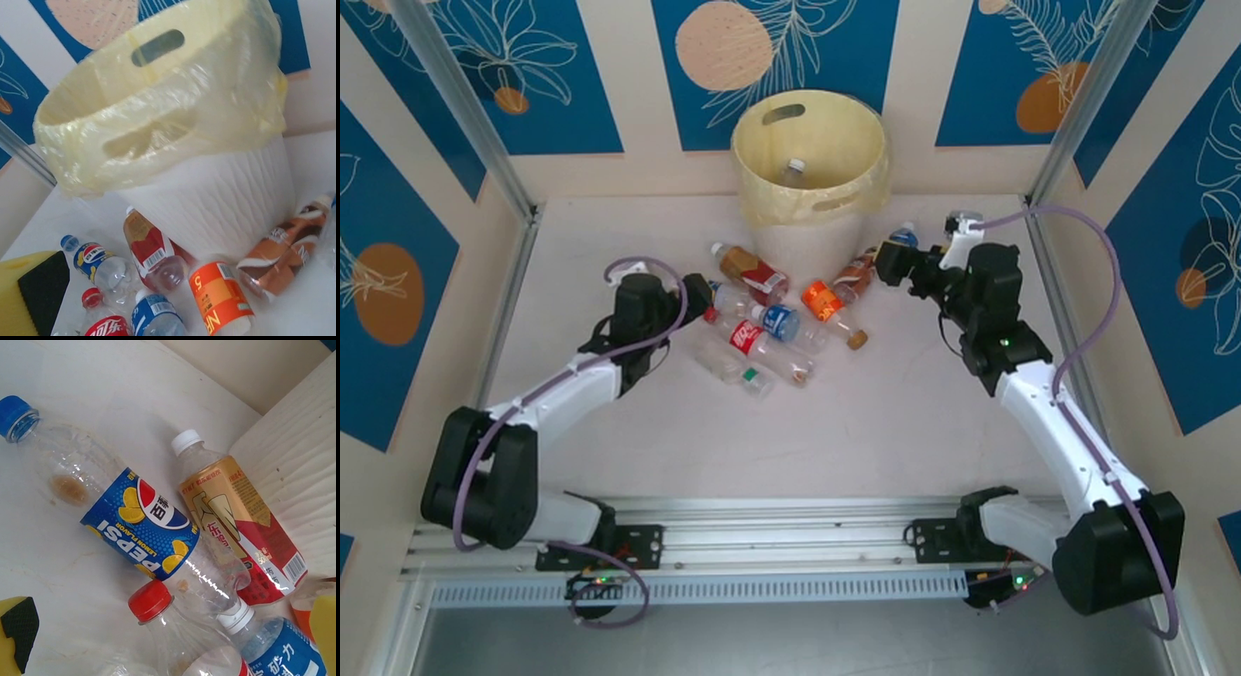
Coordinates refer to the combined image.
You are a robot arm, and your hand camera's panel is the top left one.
### How far past the fingertips, in the pointing direction, is the bin @ (186,139) in m? Tell me briefly.
Estimated 0.146 m.

### How far do I shift left or right to line up with the bin @ (186,139) in m? Tell me briefly.
0.013 m to the left, more or less.

### Give the two-axis move, ignoring depth, that centers the gripper on the orange-label bottle @ (217,294). In m, please. Reply in plain English.
0.020 m to the right and 0.205 m down to line up with the orange-label bottle @ (217,294).

### How far must the arm move sideways so the gripper is aligned with the crushed brown bottle @ (284,255) in m? Tell me briefly.
0.098 m to the right, more or less.

### What's the depth to the orange-label bottle @ (217,294) in m? Tell me briefly.
About 0.321 m.

### The crushed brown bottle @ (284,255): how far in front of the fingers, along the direction the hand points in m? Tell me briefly.
Something like 0.175 m.

